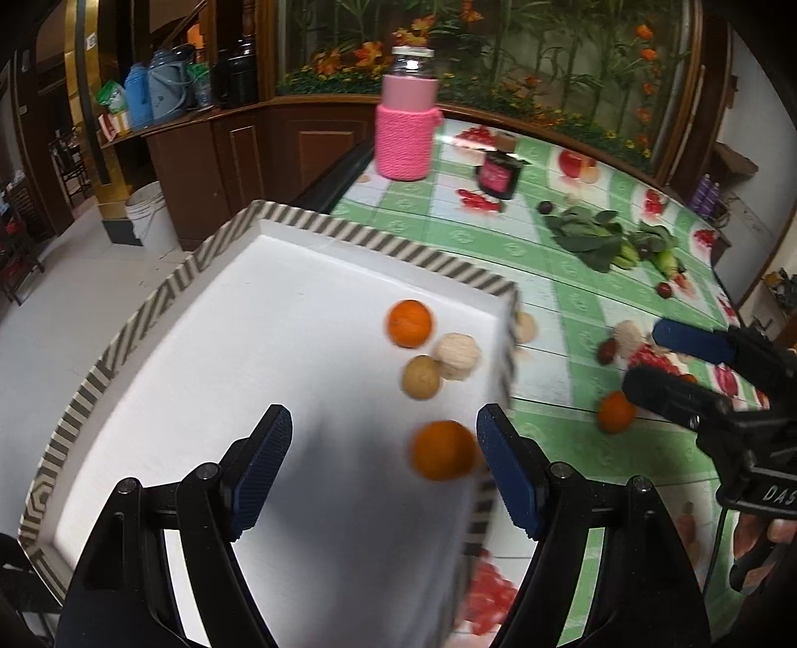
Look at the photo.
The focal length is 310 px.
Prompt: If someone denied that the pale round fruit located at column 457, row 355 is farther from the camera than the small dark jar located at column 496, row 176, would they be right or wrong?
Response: right

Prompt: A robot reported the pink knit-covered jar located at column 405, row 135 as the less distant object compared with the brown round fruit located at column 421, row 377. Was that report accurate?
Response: no

